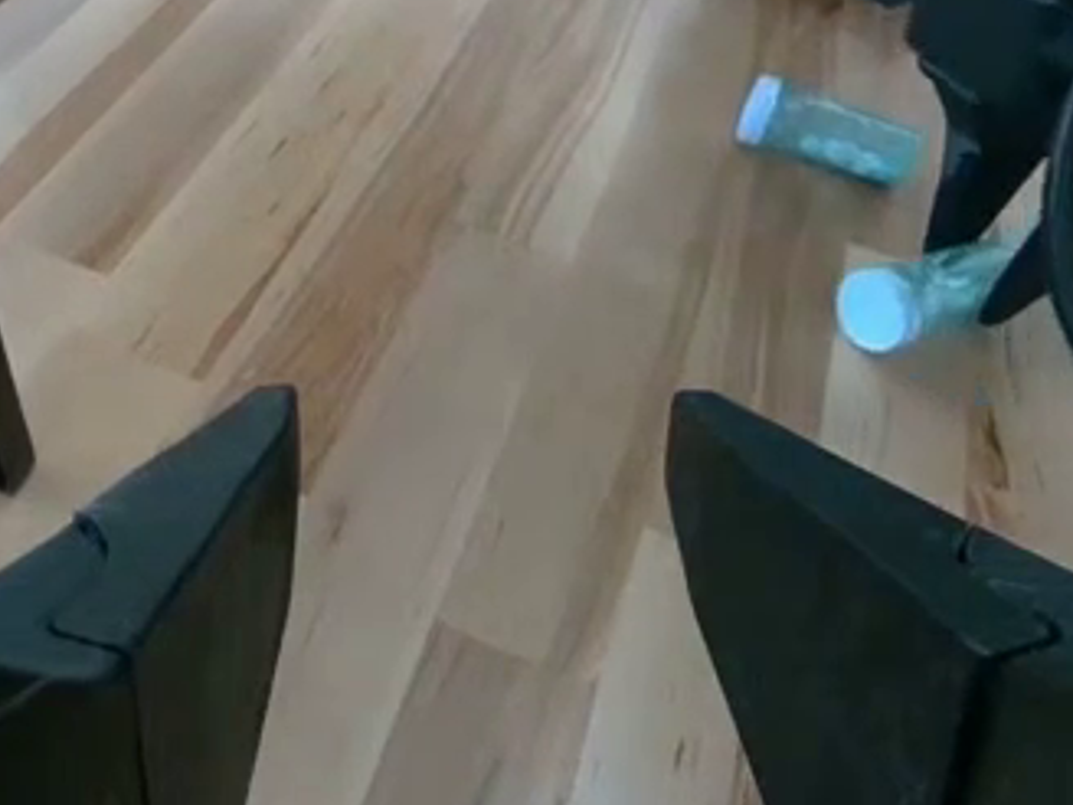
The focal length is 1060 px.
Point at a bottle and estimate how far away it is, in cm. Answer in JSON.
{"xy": [917, 292], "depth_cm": 34.1}
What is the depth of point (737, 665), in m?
0.089
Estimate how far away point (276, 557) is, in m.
0.092
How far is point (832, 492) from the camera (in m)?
0.081
